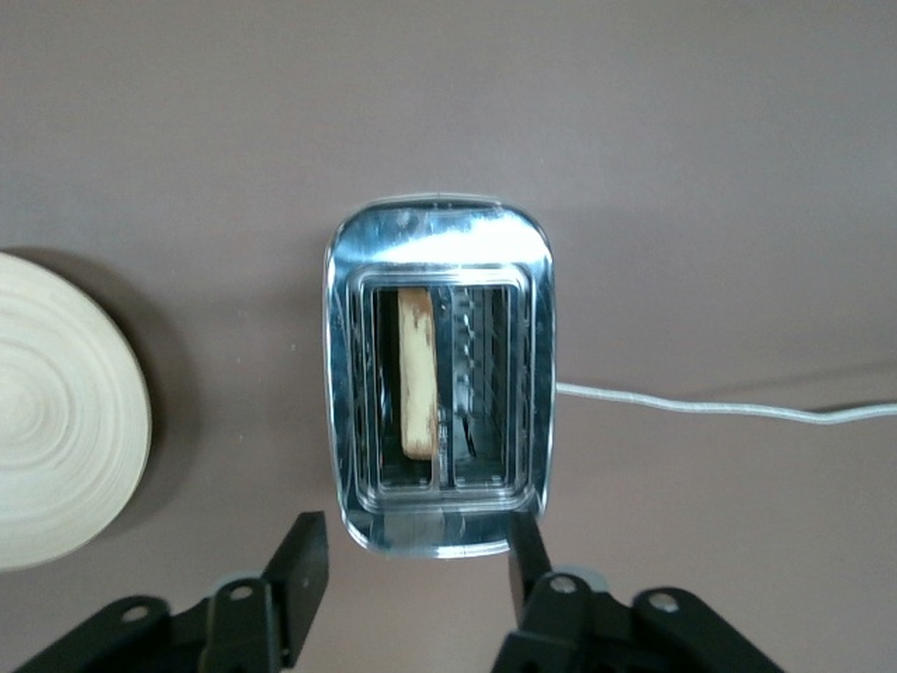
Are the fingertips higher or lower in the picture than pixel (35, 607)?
Higher.
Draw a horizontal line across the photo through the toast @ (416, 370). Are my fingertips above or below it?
Below.
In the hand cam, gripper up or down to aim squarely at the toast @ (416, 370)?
Up.
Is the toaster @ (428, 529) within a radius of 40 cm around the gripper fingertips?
Yes.
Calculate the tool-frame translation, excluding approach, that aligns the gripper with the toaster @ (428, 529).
0.4 cm left and 9.7 cm down.
